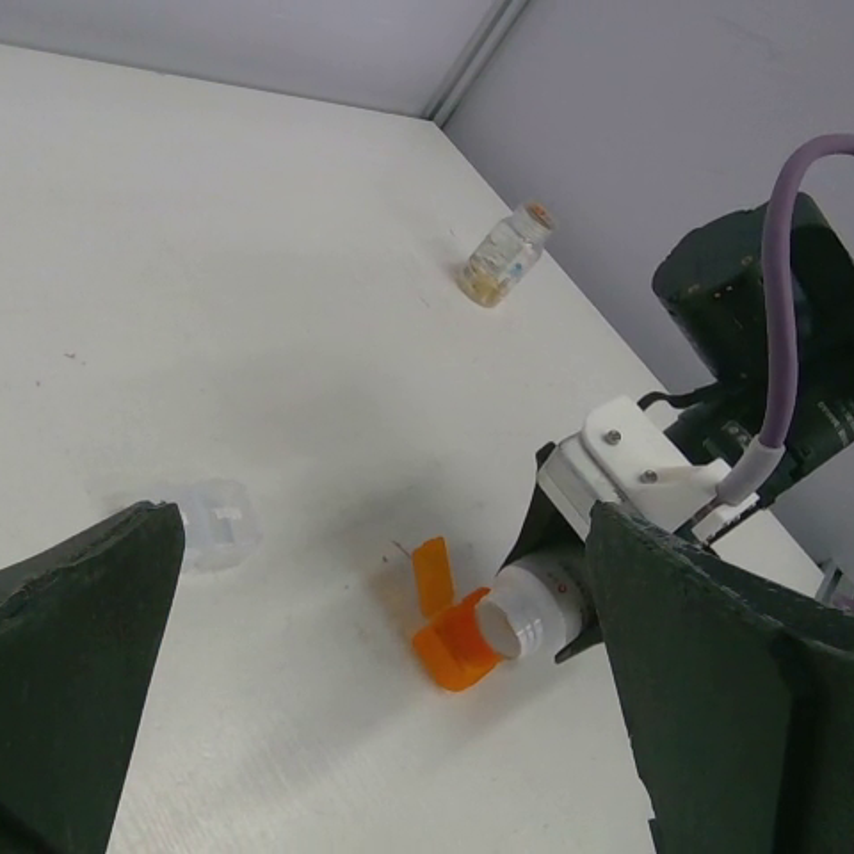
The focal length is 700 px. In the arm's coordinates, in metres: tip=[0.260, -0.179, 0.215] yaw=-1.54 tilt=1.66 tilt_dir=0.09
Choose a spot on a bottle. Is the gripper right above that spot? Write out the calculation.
Bottle: at (536, 604)
Where the gripper would land: (126, 789)
Offset right in the picture ≈ 0.162 m
Offset up in the picture ≈ 0.098 m
Picture right, in the arm's axes = (cos(yaw), sin(yaw)) = (cos(-1.54), sin(-1.54)) = (0.031, -1.000)
Picture up, in the arm's axes = (-sin(yaw), cos(yaw)) = (1.000, 0.031)
Move = offset right * picture right + offset up * picture up = 0.162 * (0.031, -1.000) + 0.098 * (1.000, 0.031) = (0.103, -0.159) m
New position = tip + move = (0.260, -0.179) + (0.103, -0.159) = (0.363, -0.338) m
Length of the move = sqrt(0.103^2 + (-0.159)^2) = 0.189 m
Lined up (within 0.02 m)? 0.189 >= 0.02, so no
